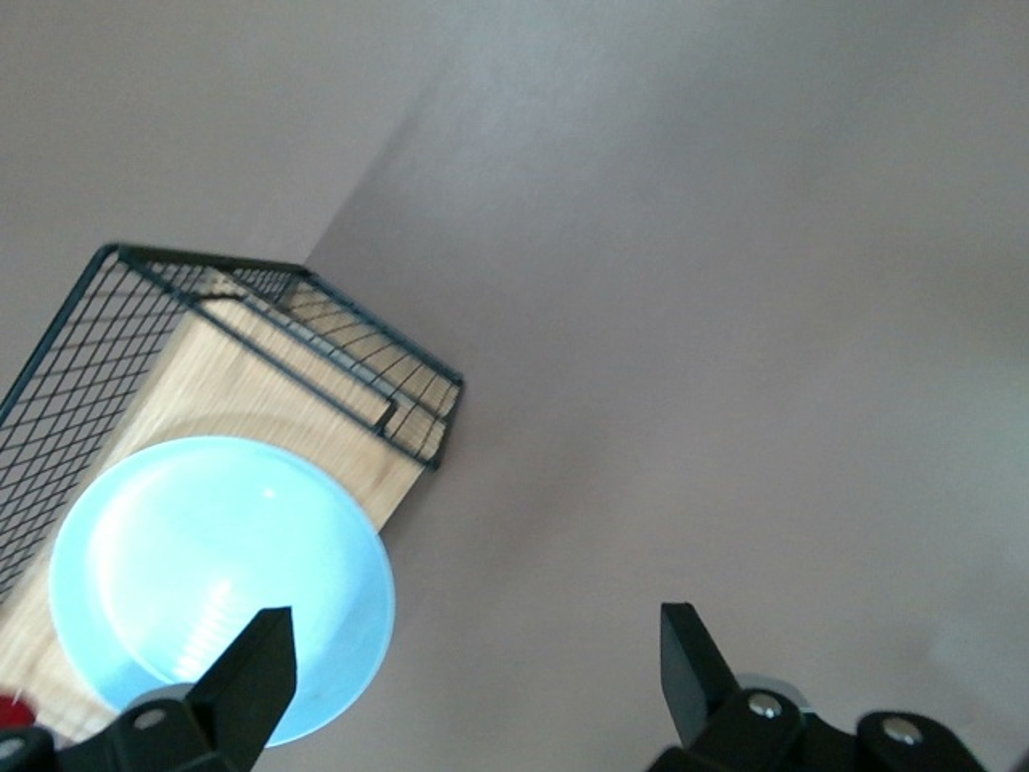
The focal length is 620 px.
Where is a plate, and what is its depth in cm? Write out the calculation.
Position in the image: (193, 565)
Edges: (56, 547), (392, 620)
Apparent size = √((392 − 56)² + (620 − 547)²) = 344 px
Physical size ≈ 18.2 cm
Depth = focal length × physical size ÷ apparent size = 620 × 18.2 ÷ 344 = 32.8 cm
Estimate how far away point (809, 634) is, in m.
0.559
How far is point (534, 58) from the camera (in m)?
0.463
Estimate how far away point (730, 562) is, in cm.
54.3
